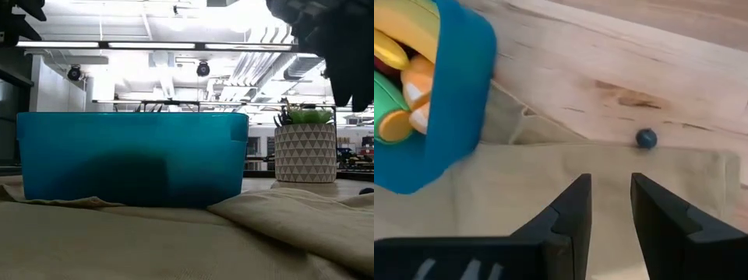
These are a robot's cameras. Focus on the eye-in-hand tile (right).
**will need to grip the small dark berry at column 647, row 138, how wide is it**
~0.6 inches

